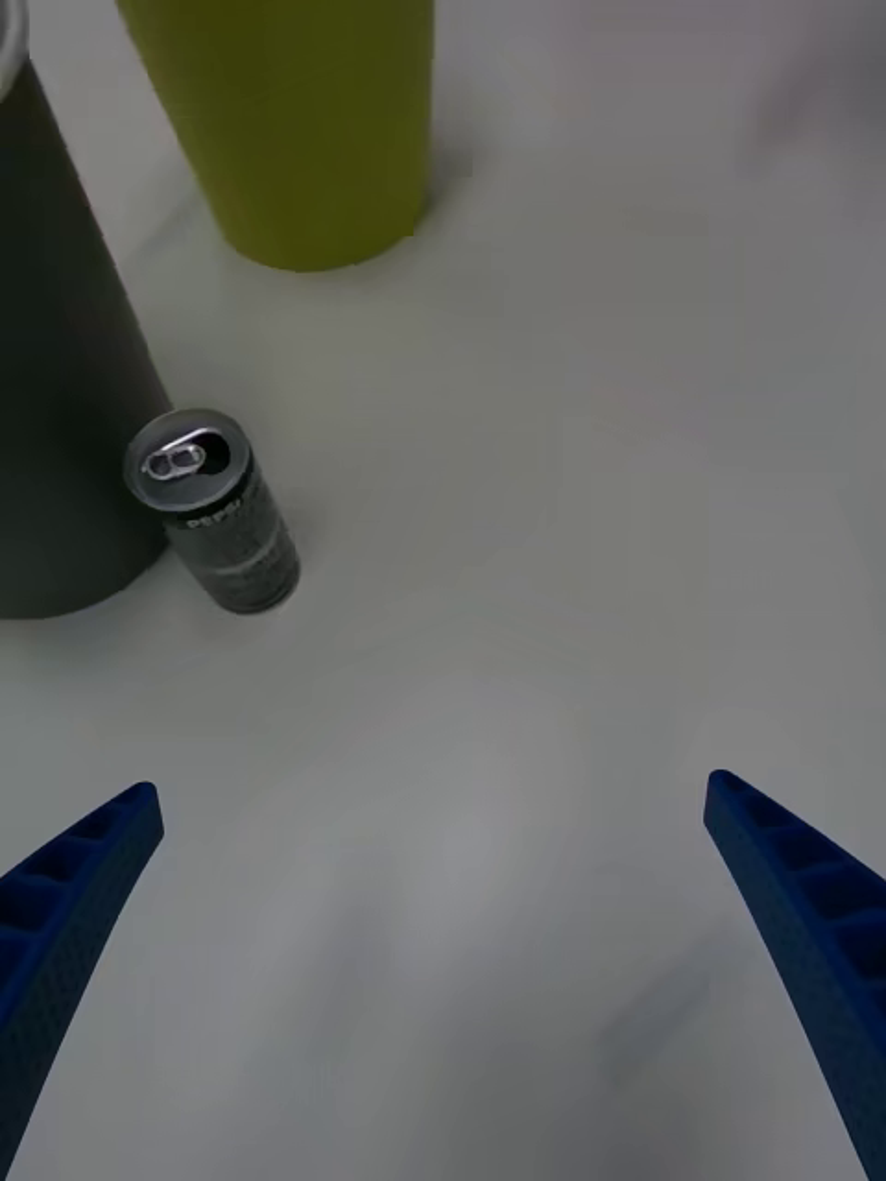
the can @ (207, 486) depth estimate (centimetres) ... 29.8
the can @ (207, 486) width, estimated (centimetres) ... 4.8
